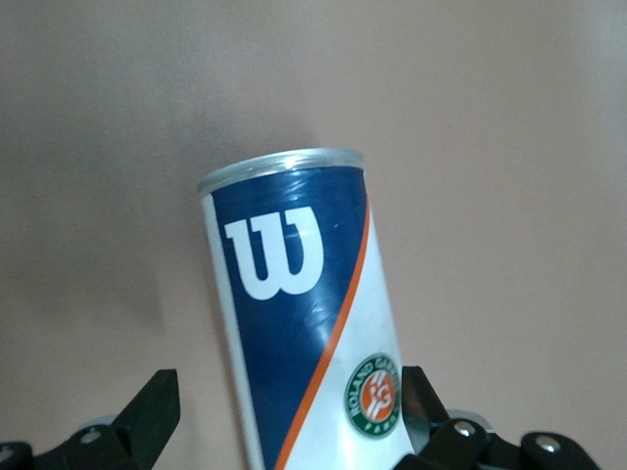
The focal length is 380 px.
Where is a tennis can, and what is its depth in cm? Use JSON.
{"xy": [316, 362], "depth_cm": 13.3}
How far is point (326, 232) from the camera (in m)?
0.137
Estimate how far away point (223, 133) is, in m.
0.210
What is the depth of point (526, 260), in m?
0.249
